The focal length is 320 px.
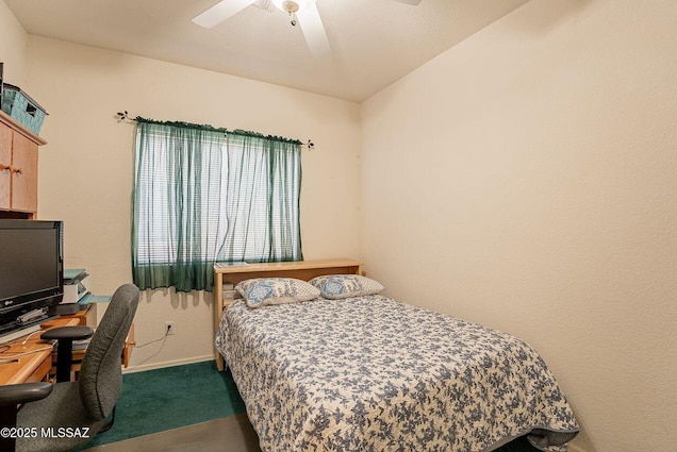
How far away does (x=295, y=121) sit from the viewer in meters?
3.45

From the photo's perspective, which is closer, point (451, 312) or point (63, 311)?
point (63, 311)

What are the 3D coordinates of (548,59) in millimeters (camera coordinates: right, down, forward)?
(1296, -1030, 1988)

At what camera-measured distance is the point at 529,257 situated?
209 centimetres

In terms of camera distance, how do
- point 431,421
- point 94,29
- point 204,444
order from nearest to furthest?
point 431,421
point 204,444
point 94,29

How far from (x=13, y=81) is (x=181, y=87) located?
1.11 meters

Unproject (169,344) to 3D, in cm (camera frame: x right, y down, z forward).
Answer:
(-152, 107, 291)

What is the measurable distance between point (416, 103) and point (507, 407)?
97.1 inches

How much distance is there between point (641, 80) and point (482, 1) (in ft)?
3.42

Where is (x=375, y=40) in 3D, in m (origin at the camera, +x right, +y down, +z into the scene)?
(0.29, -1.45, 2.53)

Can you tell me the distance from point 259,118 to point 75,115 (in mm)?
1485

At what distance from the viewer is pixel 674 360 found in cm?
150

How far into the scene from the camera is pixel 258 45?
8.46ft

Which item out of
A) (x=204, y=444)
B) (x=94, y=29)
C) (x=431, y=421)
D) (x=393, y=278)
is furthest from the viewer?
(x=393, y=278)

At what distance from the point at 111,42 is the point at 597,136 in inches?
136

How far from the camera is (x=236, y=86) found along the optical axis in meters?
3.15

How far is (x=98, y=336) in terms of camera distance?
126 centimetres

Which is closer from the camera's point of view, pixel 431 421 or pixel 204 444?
pixel 431 421

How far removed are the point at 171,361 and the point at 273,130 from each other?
2.40 m

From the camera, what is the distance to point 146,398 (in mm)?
2373

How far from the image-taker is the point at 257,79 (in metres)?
3.22

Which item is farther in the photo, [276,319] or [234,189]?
[234,189]

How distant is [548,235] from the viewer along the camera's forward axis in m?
1.99
